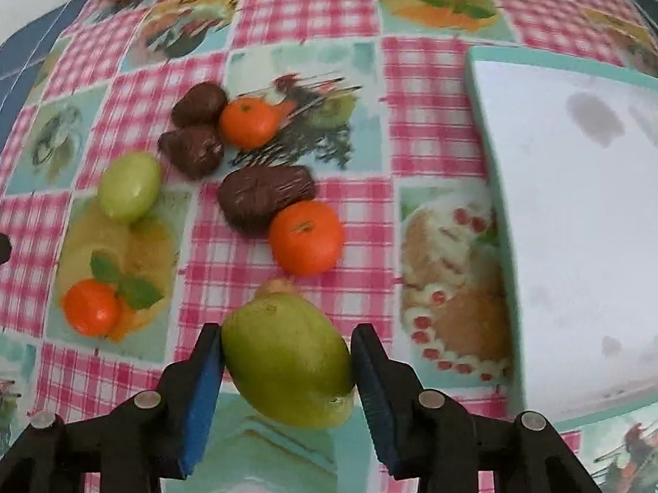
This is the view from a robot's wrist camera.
Query: How far back from the lens is the cloth near (316,18)? Measure in metres.
Result: 0.256
Query: the orange near (305,238), width
Measure in metres.
Result: 0.038
